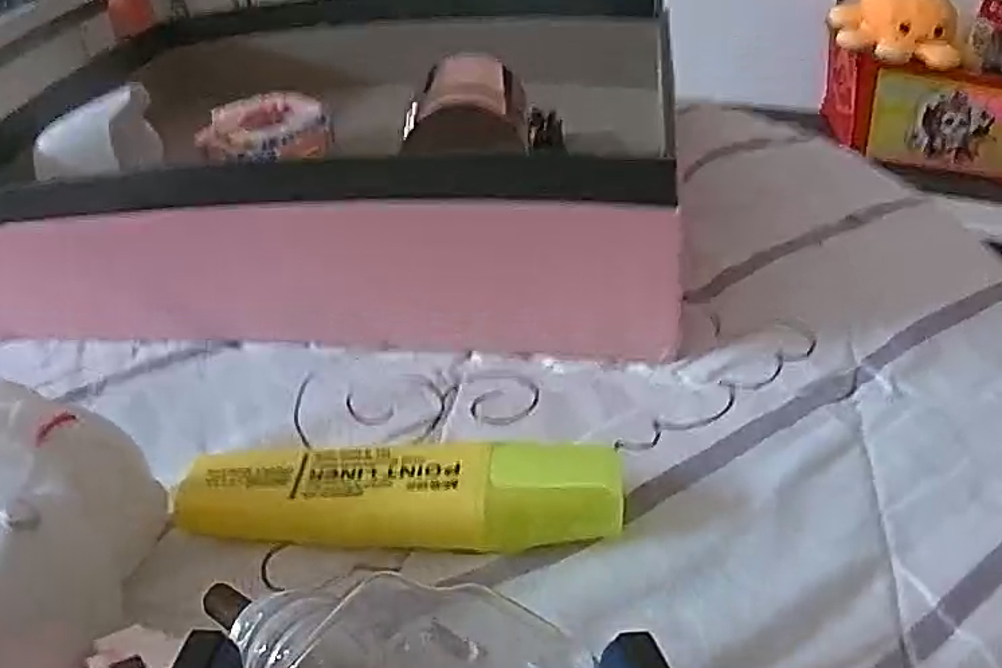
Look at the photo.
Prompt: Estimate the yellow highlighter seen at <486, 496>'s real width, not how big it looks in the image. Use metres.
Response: 0.023 m

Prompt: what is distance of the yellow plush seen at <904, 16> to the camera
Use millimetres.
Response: 842 mm

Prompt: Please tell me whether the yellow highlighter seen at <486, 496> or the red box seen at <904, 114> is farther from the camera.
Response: the red box

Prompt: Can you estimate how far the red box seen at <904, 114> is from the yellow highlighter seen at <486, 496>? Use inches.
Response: 43.0 in

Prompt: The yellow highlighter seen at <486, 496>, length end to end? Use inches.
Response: 4.0 in

